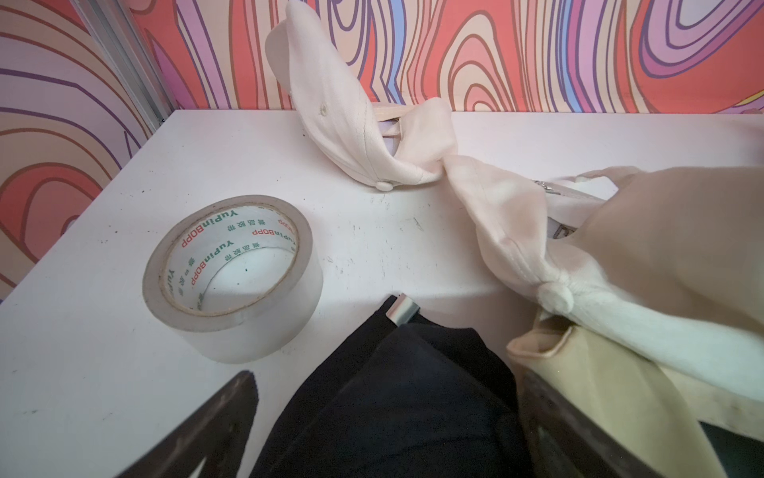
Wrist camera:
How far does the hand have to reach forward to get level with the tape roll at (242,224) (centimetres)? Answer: 11.9 cm
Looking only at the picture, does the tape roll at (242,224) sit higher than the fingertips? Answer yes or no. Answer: yes
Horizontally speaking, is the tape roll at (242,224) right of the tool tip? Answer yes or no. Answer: no
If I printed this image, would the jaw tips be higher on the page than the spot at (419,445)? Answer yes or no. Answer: yes
